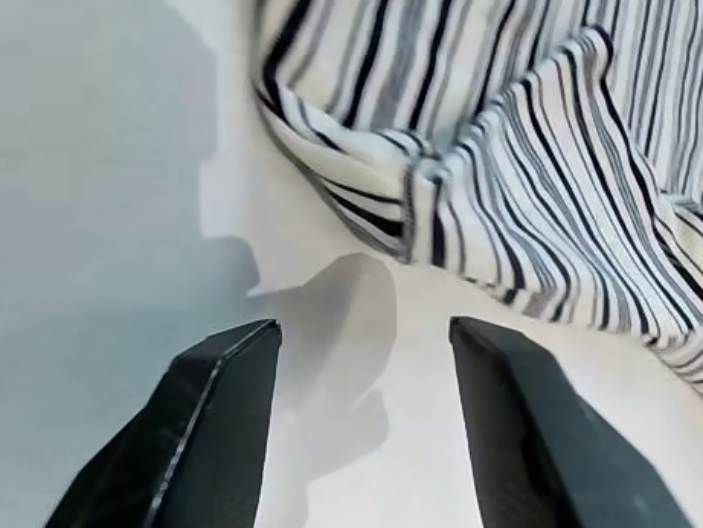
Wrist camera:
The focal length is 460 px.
How far apart, point to point, are point 203,101 and point 138,353?
[A] 3.3 cm [B] 5.7 cm
B
Nearer to camera: point 138,353, or point 394,421?
[A] point 138,353 [B] point 394,421
A
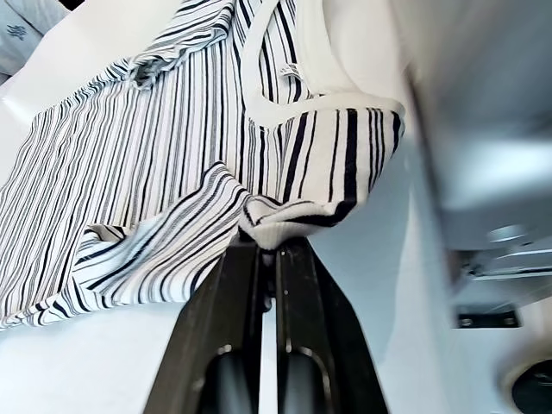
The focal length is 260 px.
How far apart, point to point, are point 178,280 and point 121,249?
[A] 5.3 cm [B] 3.3 cm
A
Nearer to camera: point 229,63, or point 484,82?
[A] point 229,63 [B] point 484,82
B
